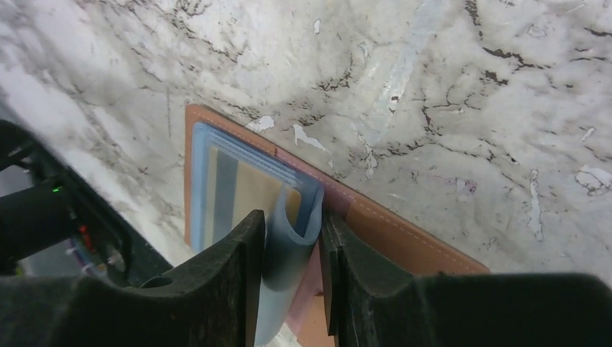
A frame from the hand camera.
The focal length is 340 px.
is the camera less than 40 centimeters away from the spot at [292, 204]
Yes.

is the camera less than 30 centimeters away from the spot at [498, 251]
Yes.

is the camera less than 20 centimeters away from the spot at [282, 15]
Yes.

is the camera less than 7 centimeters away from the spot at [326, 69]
No.

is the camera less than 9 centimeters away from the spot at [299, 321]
No.

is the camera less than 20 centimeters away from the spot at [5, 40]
No.

